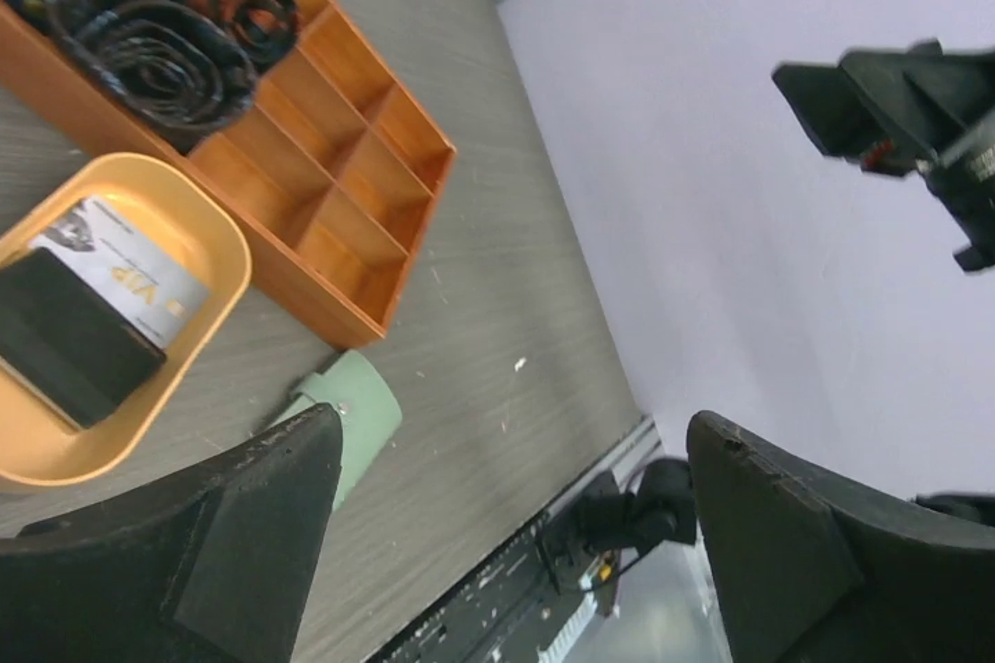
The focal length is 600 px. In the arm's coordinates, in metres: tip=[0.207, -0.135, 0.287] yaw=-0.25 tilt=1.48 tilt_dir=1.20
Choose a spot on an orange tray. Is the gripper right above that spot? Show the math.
Orange tray: at (10, 448)
Spot straight below the gripper: (70, 545)
Offset right in the picture ≈ -0.040 m
Offset up in the picture ≈ 0.036 m
Picture right, in the arm's axes = (cos(yaw), sin(yaw)) = (cos(-0.25), sin(-0.25)) = (0.969, -0.247)
Picture up, in the arm's axes = (-sin(yaw), cos(yaw)) = (0.247, 0.969)
Move = offset right · picture right + offset up · picture up = -0.040 · (0.969, -0.247) + 0.036 · (0.247, 0.969) = (-0.030, 0.045) m
Goal = tip + move = (0.207, -0.135) + (-0.030, 0.045) = (0.177, -0.090) m
Length of the move = √((-0.030)² + 0.045²) = 0.054 m
Lined up (within 0.02 m)? 0.054 ≥ 0.02, so no
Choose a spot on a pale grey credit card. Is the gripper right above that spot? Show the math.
Pale grey credit card: at (152, 290)
Spot straight below the gripper: (70, 545)
Offset right in the picture ≈ -0.009 m (measured in the arm's xy plane; from this camera angle, the point appears right of the landing spot)
Offset up in the picture ≈ 0.144 m
Picture right, in the arm's axes = (cos(yaw), sin(yaw)) = (cos(-0.25), sin(-0.25)) = (0.969, -0.247)
Picture up, in the arm's axes = (-sin(yaw), cos(yaw)) = (0.247, 0.969)
Move = offset right · picture right + offset up · picture up = -0.009 · (0.969, -0.247) + 0.144 · (0.247, 0.969) = (0.027, 0.142) m
Goal = tip + move = (0.207, -0.135) + (0.027, 0.142) = (0.234, 0.007) m
Length of the move = √(0.027² + 0.142²) = 0.145 m
Lined up (within 0.02 m)? 0.145 ≥ 0.02, so no
